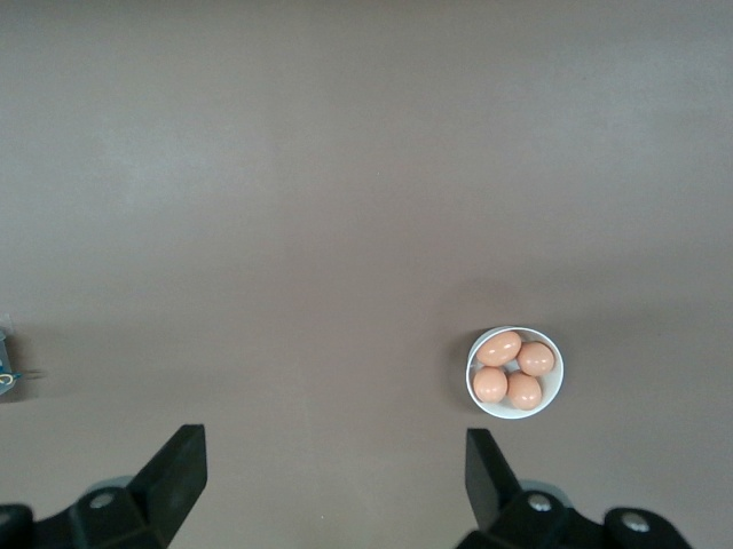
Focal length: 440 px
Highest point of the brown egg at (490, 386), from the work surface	58 mm.
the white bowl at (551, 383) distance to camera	549 mm.
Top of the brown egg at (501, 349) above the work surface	43 mm.
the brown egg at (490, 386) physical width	39 mm.
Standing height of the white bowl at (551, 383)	48 mm.
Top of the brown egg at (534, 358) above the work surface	52 mm.
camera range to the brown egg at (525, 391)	512 mm.
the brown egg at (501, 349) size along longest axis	55 mm.
